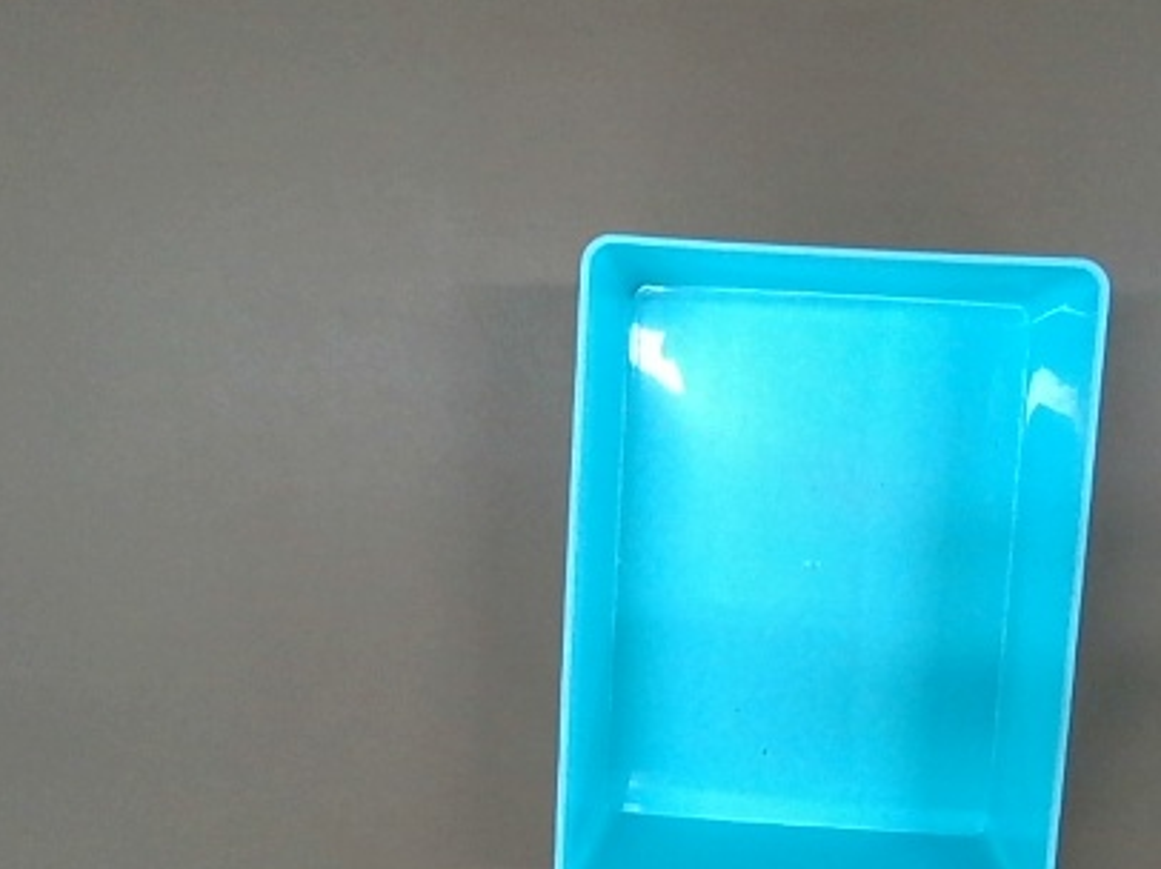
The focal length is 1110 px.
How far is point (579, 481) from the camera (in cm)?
53.2
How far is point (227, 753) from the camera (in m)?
0.646
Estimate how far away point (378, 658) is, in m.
0.637
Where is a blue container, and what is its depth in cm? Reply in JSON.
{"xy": [833, 470], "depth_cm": 61.6}
